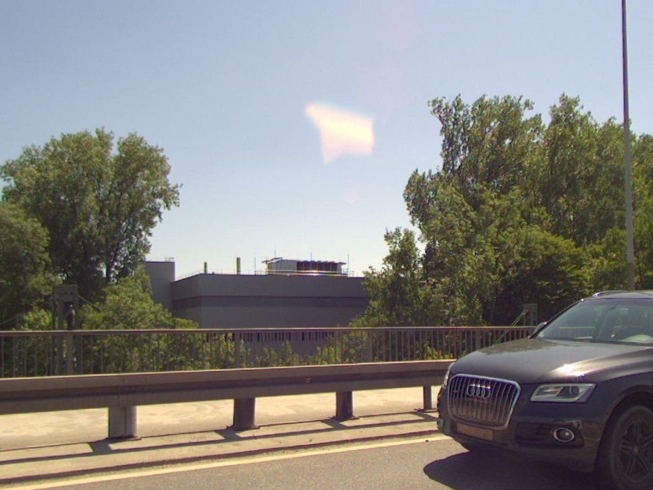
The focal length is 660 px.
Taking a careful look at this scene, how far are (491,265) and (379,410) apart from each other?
42.5m

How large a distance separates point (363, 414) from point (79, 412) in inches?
135

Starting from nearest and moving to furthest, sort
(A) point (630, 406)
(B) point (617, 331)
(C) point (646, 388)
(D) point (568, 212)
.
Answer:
(A) point (630, 406) → (C) point (646, 388) → (B) point (617, 331) → (D) point (568, 212)

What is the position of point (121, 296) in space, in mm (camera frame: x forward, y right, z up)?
(56473, -17575, -4294)

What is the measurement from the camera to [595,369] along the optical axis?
5.43 m

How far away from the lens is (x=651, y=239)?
45.1 meters

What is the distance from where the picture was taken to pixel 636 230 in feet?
152

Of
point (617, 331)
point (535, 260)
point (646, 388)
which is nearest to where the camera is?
point (646, 388)

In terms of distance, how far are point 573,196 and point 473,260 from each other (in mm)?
30018

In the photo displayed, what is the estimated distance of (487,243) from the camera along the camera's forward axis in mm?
44246

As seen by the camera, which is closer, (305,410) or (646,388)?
(646,388)

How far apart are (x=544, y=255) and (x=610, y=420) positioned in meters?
50.6

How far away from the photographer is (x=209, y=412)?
798 centimetres

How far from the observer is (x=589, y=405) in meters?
5.35

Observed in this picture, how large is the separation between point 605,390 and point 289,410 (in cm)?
381

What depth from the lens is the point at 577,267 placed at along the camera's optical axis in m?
50.6

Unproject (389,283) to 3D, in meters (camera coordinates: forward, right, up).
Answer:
(45.02, 4.25, -2.56)

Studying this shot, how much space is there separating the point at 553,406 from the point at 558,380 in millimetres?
234

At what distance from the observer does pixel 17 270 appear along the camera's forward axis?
75767 millimetres

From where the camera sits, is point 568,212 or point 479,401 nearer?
point 479,401

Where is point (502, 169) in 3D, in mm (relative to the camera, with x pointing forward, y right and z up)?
(68968, 17912, 7385)

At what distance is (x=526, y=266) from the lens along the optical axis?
50.2 metres
